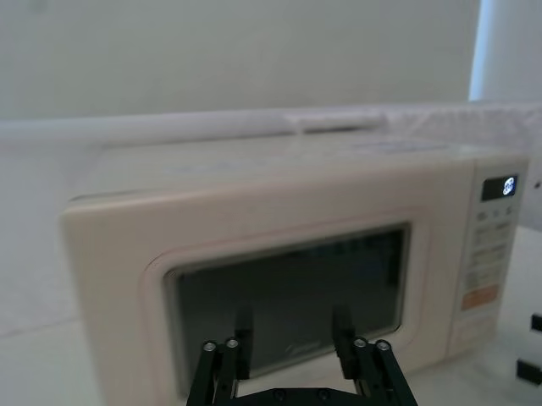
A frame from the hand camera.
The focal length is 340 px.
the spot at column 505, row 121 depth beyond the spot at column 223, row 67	15.5 centimeters.
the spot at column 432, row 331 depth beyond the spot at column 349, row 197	9.4 centimeters.
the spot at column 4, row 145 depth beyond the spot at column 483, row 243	5.5 centimeters.
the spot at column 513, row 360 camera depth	39.8 centimeters.
